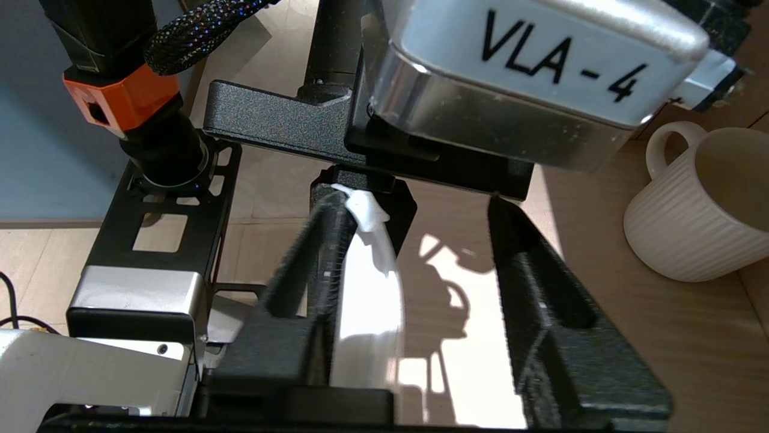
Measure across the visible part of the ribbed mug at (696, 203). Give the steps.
Physical size ≈ 13.1 cm
Endpoints: (696, 124), (696, 282)
Size in pixels = 282 - 124 = 158 px
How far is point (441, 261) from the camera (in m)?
0.349
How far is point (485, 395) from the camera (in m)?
0.294
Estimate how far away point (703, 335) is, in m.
0.311
